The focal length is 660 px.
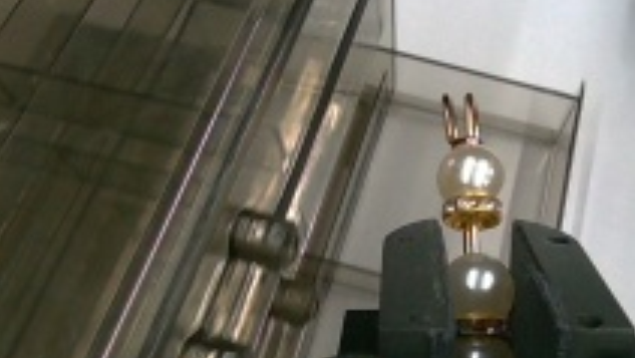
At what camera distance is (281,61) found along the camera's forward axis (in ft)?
0.43

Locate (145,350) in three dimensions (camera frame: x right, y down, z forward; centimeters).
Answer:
(-2.6, 2.7, 10.4)

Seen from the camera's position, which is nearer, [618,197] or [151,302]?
[151,302]

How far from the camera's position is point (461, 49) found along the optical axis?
25.7 centimetres

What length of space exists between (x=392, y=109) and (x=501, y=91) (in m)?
0.04

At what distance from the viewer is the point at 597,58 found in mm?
247

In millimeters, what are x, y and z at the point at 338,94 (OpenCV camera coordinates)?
(6, -22, 175)

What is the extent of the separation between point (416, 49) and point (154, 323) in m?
0.18

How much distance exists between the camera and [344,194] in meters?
0.23

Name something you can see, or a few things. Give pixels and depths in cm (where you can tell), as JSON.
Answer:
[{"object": "short pearl ornament", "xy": [473, 287], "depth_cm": 9.4}, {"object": "smoky clear plastic drawer box", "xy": [52, 145]}]

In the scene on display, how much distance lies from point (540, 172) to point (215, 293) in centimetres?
14.3

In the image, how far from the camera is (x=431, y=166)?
231 millimetres

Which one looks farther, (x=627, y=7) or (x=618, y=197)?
(x=627, y=7)

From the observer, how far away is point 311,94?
0.16m

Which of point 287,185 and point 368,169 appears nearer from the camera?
point 287,185

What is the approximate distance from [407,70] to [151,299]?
0.14 meters

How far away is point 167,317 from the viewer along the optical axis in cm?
10.8

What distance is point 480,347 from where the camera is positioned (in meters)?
0.09
